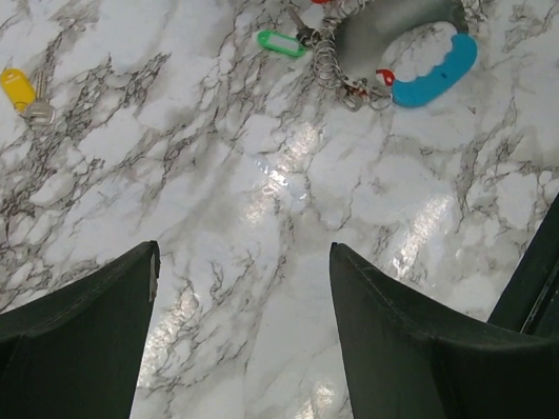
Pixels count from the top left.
Query: I'm about to grab the yellow key near (16, 84). How wide is it in cm? No need to be exact.
Result: The yellow key near (16, 84) is approximately 2 centimetres in width.
Query: I'd like the distance from the camera to the yellow key near (16, 84). In cm, please. No need to be exact.
Result: Measured from the camera, the yellow key near (16, 84) is 38 centimetres away.
